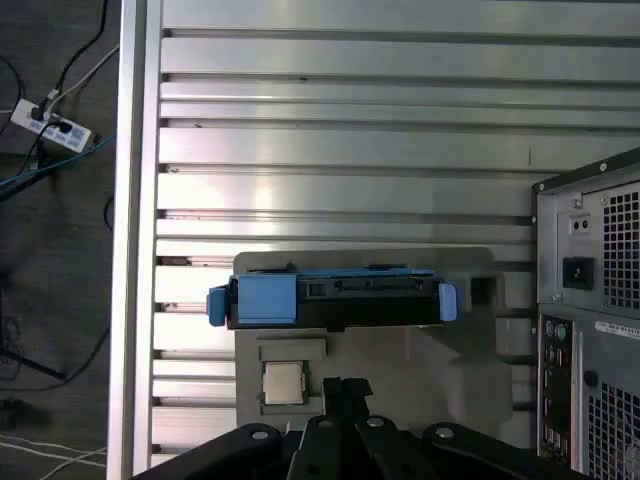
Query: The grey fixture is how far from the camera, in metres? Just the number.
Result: 0.328
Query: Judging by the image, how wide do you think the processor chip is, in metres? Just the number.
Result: 0.033
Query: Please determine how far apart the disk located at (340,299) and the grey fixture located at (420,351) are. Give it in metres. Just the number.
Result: 0.174
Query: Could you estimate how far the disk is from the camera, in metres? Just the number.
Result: 0.184
